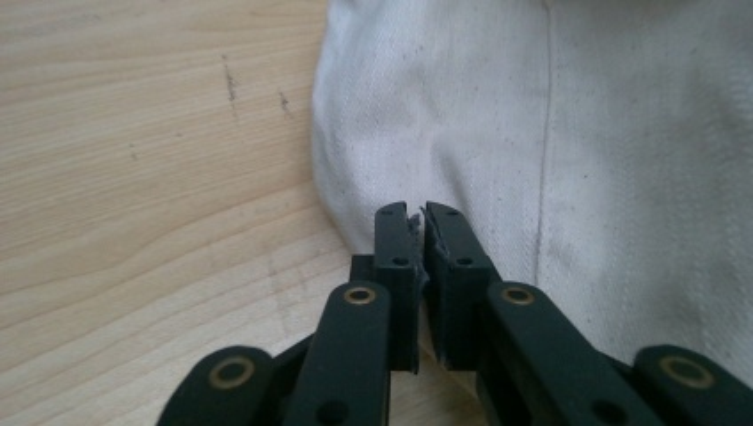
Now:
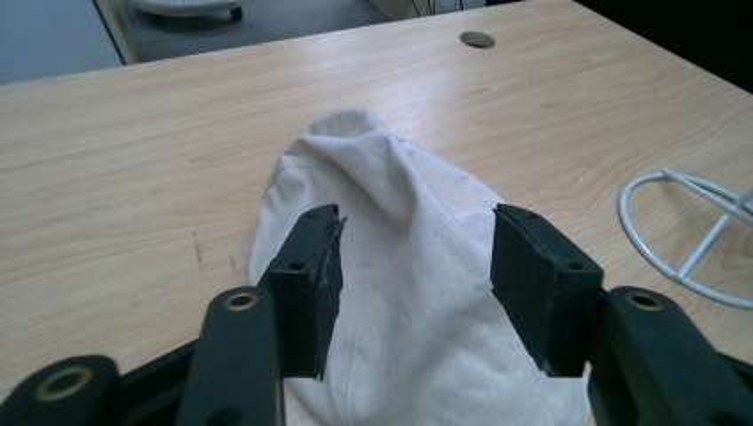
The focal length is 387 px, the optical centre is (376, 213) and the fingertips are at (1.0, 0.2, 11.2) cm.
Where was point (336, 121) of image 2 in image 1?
out of view
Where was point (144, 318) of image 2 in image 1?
[146, 179]
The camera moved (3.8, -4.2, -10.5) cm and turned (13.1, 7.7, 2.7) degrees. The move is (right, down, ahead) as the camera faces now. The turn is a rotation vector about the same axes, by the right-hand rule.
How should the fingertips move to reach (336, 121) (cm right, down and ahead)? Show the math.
Match in image 1: out of view, so can't triangulate
Estimated depth: about 23.8 cm
Right of the camera = (x - centre x) * depth / focal length = (336 - 376) * 23.8 / 387 = -2.5 cm
Down from the camera = (y - centre y) * depth / focal length = (121 - 213) * 23.8 / 387 = -5.7 cm
From the fingertips = (right, down, depth) - fingertips = (-2.5, -5.7, 23.8) - (1.0, 0.2, 11.2) = (-3.5, -5.9, 12.6) cm
Is that point where the fingertips would close? no
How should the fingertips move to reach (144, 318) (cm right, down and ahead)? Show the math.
Match in image 1: (146, 179)
Lens distortion: small
Corrected for the turn = (146, 179) rotated by (-13.1, -7.7, -2.7) degrees = (67, 283)
Shift in x = 67 - 144 = -77 px
Pixels from centre = 67 - 376 = -309 px
Depth = (focal length * move right - pixels from centre * move ahead) / shift = (387 * 3.8 - (-309) * (-10.5)) / (-77) = (1470.6 - 3244.5) / (-77) = -1773.9 / (-77) = 23.0 cm
Right of the camera = (x - centre x) * depth / focal length = (144 - 376) * 23.0 / 387 = -13.8 cm
Down from the camera = (y - centre y) * depth / focal length = (318 - 213) * 23.0 / 387 = 6.2 cm
From the fingertips = (right, down, depth) - fingertips = (-13.8, 6.2, 23.0) - (1.0, 0.2, 11.2) = (-14.8, 6.0, 11.8) cm
Is that point where the fingertips would close? no
